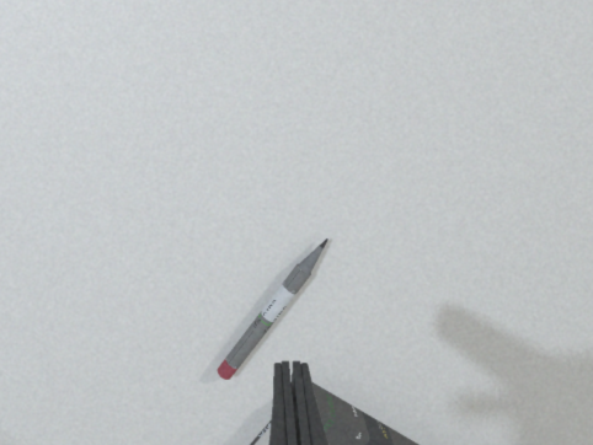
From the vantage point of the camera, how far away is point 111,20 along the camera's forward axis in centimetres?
21.6

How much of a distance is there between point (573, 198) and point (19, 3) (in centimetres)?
29.6

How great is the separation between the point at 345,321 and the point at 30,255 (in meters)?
0.18

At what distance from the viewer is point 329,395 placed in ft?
0.98

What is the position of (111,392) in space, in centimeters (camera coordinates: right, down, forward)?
(-11.3, 10.3, 29.0)

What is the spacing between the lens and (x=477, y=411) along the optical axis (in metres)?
0.32

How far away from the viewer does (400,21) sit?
228 mm

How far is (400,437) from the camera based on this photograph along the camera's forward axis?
1.027ft

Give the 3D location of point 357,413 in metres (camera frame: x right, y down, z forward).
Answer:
(0.036, 0.116, 0.302)

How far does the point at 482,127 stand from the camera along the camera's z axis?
0.819 feet

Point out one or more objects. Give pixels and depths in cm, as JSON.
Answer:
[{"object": "pen", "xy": [270, 314], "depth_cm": 26.8}]

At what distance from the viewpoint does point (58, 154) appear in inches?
9.30

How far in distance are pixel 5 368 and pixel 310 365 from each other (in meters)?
0.18

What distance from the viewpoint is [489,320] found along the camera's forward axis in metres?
0.29
